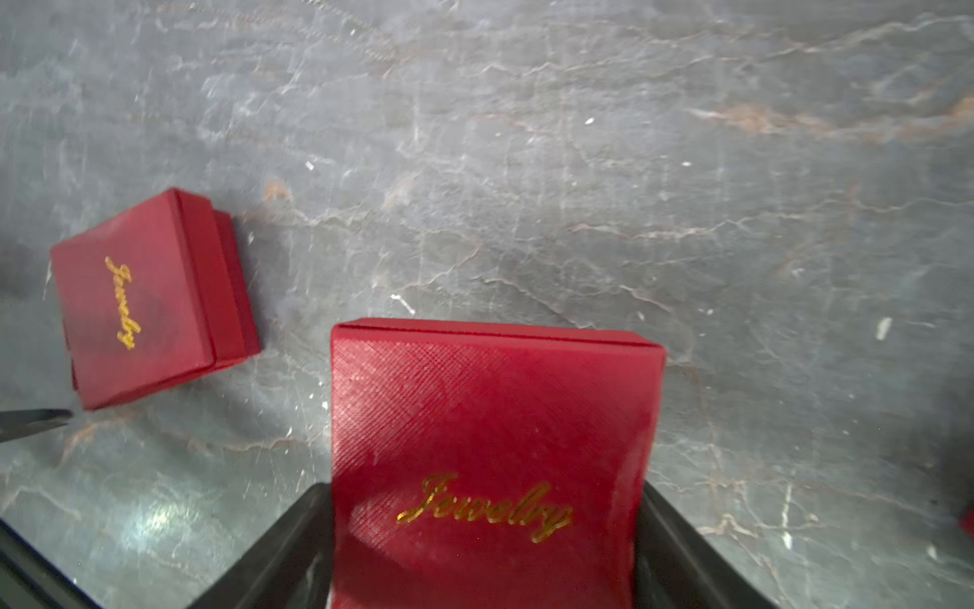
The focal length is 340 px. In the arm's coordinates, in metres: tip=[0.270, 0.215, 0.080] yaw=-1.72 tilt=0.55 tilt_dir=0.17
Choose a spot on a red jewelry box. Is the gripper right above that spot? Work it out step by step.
Red jewelry box: at (495, 426)
Where the gripper would land: (479, 497)
Gap right in the image ≈ 0.006 m
Gap up in the image ≈ 0.022 m
Image right, in the arm's axes = (cos(yaw), sin(yaw)) = (cos(-1.72), sin(-1.72)) = (-0.149, -0.989)
Image up, in the arm's axes = (-sin(yaw), cos(yaw)) = (0.989, -0.149)
Move = gap right × image right + gap up × image up = 0.006 × (-0.149, -0.989) + 0.022 × (0.989, -0.149) = (0.021, -0.009) m
New position = tip + move = (0.270, 0.215) + (0.021, -0.009) = (0.291, 0.206) m
Length of the move = √(0.021² + (-0.009)²) = 0.023 m
Lined up (within 0.02 m)? 0.023 ≥ 0.02, so no
